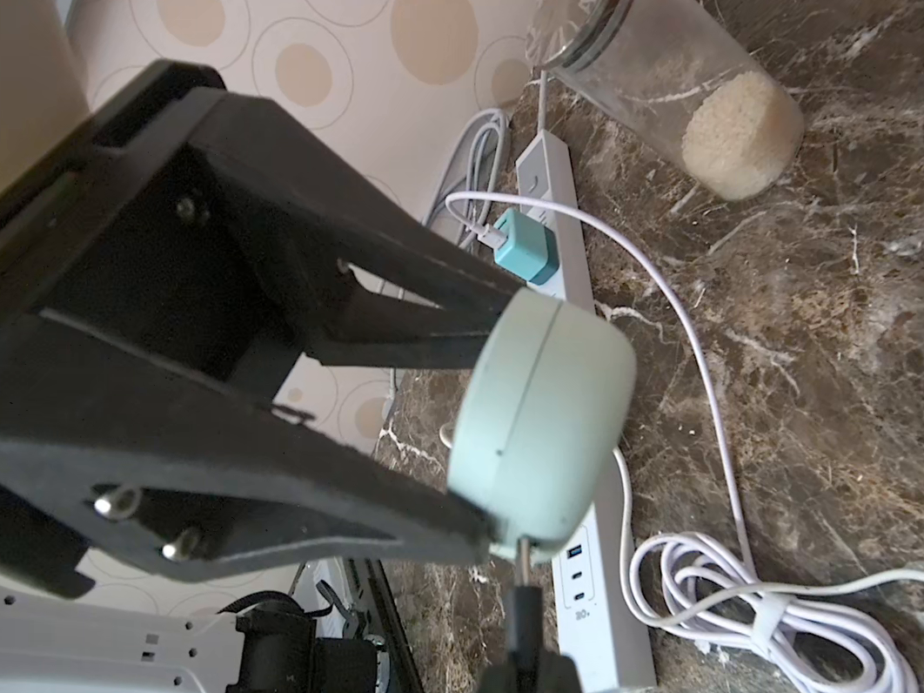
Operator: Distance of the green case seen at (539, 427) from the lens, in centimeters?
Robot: 9.3 centimeters.
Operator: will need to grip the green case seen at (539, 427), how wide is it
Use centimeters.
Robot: 2.5 centimeters.
